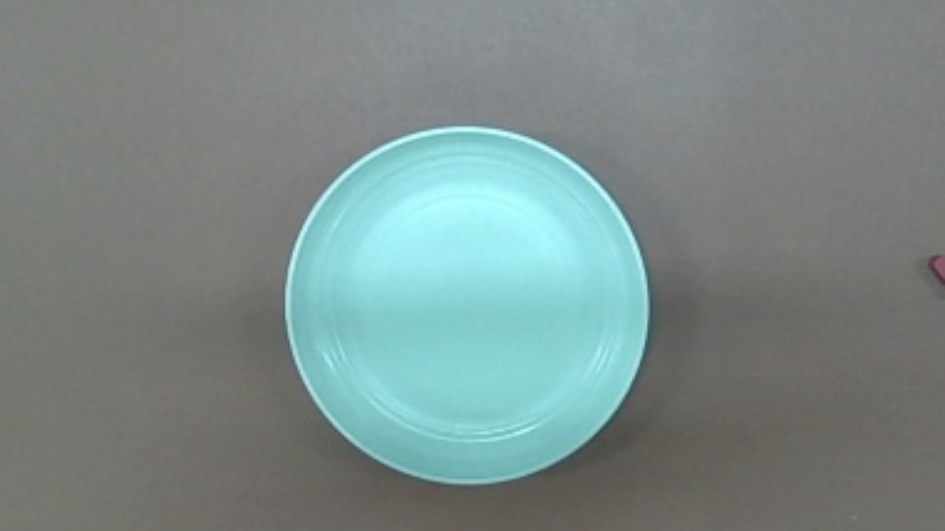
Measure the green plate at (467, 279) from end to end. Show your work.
Real size ≈ 19.6 cm
Edge pixels: (340, 178), (594, 432)
Size in the image = √((594 - 340)² + (432 - 178)²) = 359 px
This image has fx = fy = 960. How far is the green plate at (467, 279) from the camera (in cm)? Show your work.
Depth = focal length · real size / size in the image = 960 · 19.6 / 359 = 52.4 cm
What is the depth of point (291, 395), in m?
0.560
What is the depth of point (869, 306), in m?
0.535
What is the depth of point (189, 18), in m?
0.527
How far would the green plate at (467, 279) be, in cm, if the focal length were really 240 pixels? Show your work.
Depth = focal length · real size / size in the image = 240 · 19.6 / 359 = 13.1 cm
